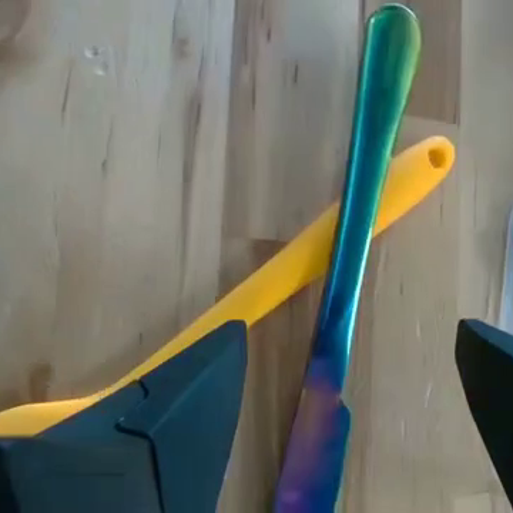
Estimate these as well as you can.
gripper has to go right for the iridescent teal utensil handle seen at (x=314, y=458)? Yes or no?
no
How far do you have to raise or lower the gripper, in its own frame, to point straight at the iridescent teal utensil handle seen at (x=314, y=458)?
0.053 m down
